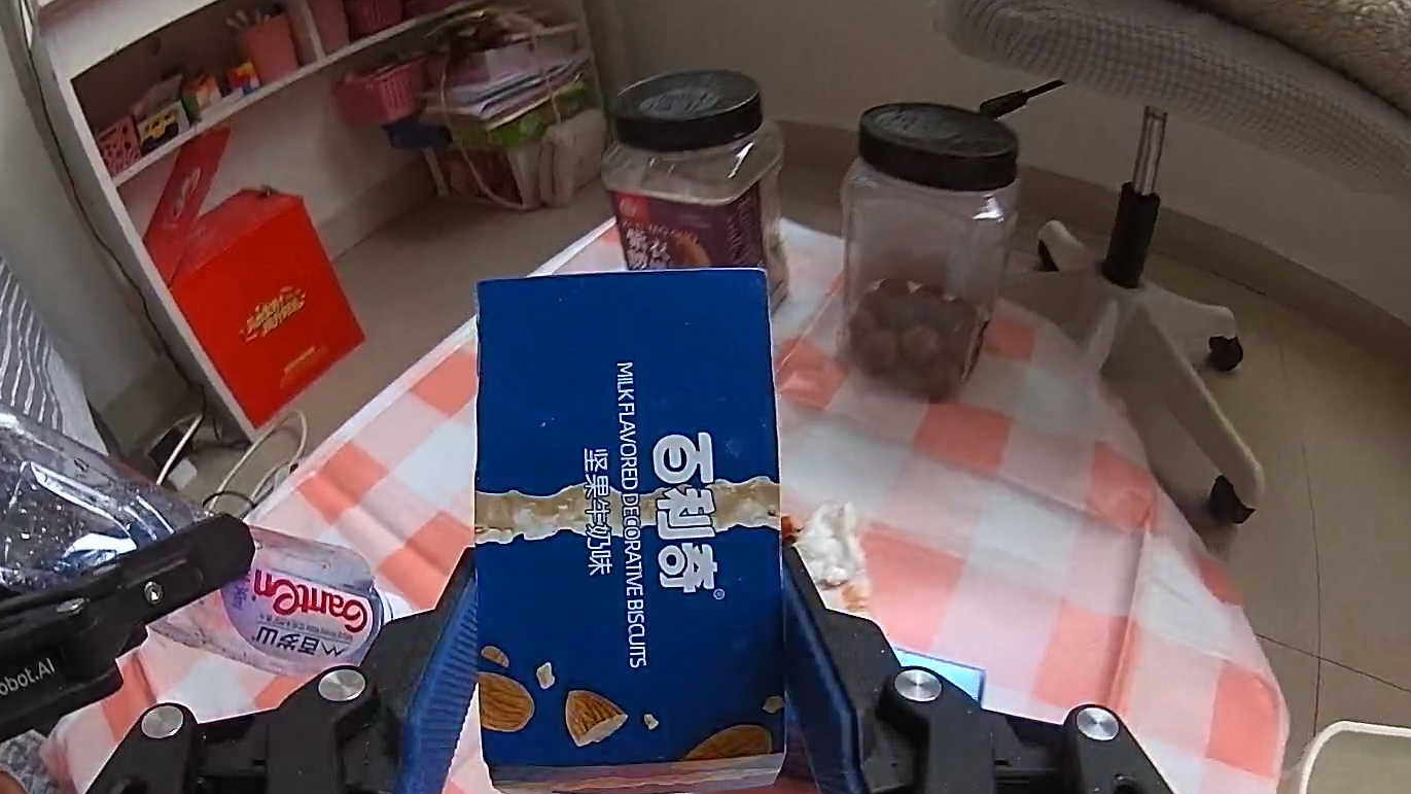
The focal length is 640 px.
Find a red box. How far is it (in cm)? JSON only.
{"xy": [259, 295], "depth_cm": 83.7}
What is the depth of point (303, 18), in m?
0.894
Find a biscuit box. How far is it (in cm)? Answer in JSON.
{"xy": [625, 476], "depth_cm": 10.9}
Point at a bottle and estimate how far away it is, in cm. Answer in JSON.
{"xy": [300, 620], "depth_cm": 16.5}
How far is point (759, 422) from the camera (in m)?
0.110
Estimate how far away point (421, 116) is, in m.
1.176
